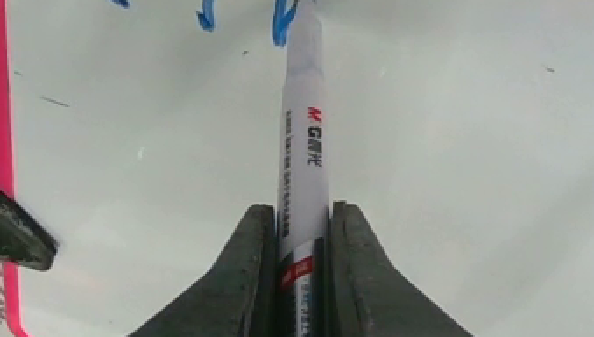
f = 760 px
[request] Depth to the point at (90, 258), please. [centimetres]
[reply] 29.3 cm
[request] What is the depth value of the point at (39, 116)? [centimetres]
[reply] 23.3 cm
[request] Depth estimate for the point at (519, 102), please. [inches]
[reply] 7.8 in
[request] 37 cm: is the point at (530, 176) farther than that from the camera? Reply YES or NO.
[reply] NO
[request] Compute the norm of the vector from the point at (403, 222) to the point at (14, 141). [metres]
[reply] 0.128 m
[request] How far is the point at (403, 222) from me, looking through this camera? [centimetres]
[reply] 24.3 cm
